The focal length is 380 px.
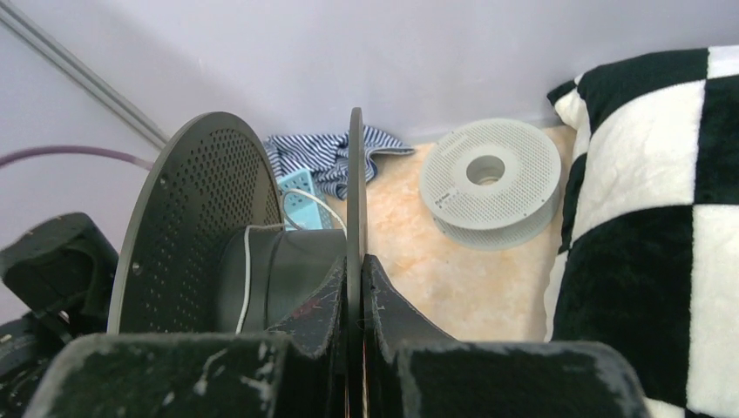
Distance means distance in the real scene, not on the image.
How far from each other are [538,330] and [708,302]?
9.04 inches

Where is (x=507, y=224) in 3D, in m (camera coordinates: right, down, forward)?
(0.180, 0.017, 0.493)

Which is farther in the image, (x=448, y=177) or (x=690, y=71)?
(x=448, y=177)

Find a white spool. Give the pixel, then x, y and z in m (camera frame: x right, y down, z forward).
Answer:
[491, 183], at (0.178, -0.042, 0.553)

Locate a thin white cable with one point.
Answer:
(247,261)

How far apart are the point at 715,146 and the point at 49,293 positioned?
1.827 ft

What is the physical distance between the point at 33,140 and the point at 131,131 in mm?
190

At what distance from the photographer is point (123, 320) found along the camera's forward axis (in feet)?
0.35

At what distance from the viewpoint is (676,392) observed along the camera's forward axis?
249 mm

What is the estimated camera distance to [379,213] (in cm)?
66.5

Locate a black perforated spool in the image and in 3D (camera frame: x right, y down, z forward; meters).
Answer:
[187,218], at (-0.069, 0.002, 0.142)

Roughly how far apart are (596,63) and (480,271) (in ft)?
1.19

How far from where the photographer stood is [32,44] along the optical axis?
2.197ft

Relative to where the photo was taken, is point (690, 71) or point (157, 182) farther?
point (690, 71)

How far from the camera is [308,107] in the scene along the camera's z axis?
0.74 m

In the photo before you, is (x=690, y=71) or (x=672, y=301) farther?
(x=690, y=71)

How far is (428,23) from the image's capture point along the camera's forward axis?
55.8 cm

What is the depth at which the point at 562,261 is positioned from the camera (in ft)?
1.42

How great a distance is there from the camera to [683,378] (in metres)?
0.25

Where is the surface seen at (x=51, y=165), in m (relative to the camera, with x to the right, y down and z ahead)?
(-0.591, -0.087, 0.692)
